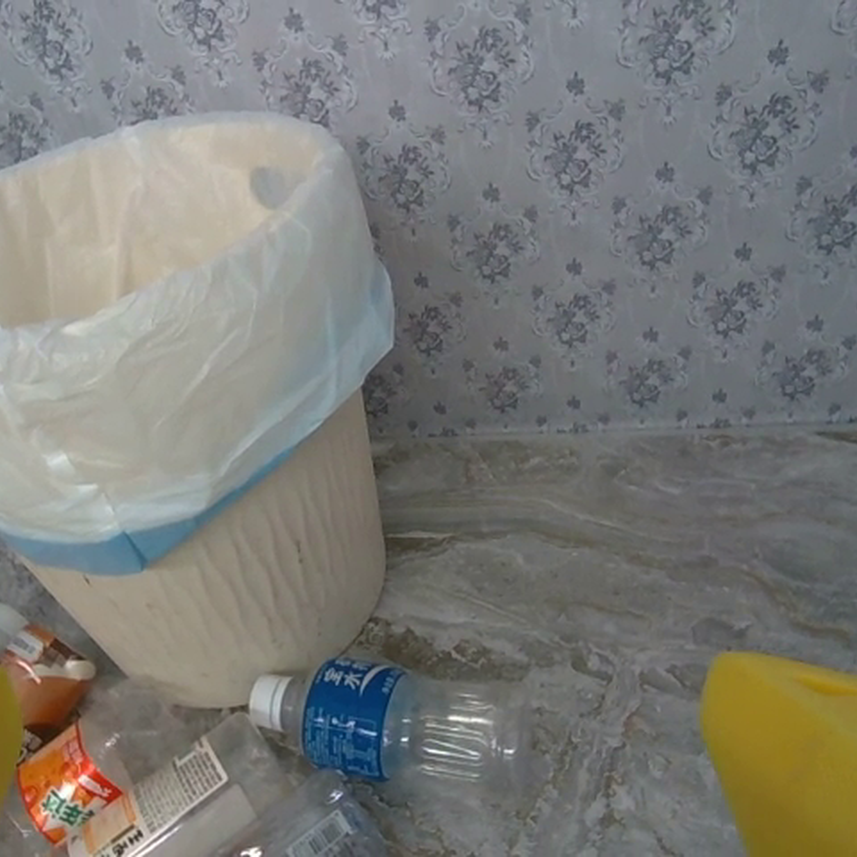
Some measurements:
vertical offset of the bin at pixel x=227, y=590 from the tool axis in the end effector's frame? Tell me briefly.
You'd move 16.6 cm down.

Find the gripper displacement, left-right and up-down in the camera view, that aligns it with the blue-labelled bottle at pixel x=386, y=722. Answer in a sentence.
The end effector points straight at the blue-labelled bottle at pixel x=386, y=722 after shifting 1.8 cm to the right and 22.4 cm down.

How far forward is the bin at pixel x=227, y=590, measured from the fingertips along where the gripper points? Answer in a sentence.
In the pointing direction, the distance still to close between the jaws and the bin at pixel x=227, y=590 is 23.3 cm.

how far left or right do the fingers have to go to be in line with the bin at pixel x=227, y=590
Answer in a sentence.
The left/right displacement of the bin at pixel x=227, y=590 relative to the tool tip is 6.7 cm to the left.

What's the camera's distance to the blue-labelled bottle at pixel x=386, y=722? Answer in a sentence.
The estimated depth of the blue-labelled bottle at pixel x=386, y=722 from the camera is 36.7 cm.

